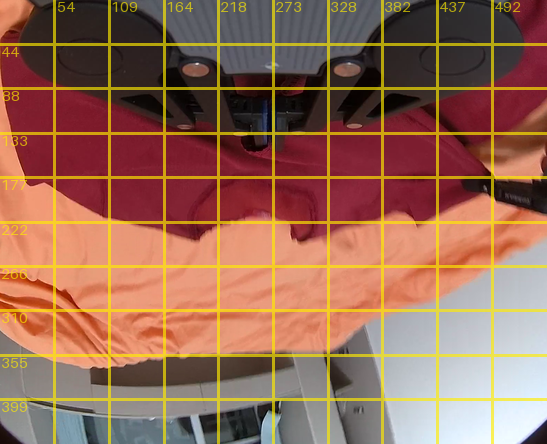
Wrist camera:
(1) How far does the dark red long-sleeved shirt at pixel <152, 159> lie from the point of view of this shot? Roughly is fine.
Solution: Approx. 19 cm.
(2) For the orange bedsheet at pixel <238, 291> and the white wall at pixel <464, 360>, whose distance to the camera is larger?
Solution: The white wall.
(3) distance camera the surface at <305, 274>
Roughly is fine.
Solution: Approx. 56 cm.
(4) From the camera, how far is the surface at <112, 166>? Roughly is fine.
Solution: Approx. 18 cm.
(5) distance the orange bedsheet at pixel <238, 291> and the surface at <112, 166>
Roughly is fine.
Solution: Approx. 42 cm.
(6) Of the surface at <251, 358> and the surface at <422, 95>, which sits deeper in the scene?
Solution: The surface at <251, 358>.
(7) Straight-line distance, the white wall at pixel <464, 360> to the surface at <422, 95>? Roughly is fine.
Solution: Approx. 183 cm.
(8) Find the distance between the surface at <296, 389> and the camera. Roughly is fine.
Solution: Approx. 156 cm.
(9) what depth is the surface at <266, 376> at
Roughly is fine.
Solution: Approx. 153 cm.
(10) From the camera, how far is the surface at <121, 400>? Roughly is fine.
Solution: Approx. 100 cm.
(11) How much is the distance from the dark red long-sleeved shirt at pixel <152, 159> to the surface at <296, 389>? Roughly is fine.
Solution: Approx. 187 cm.
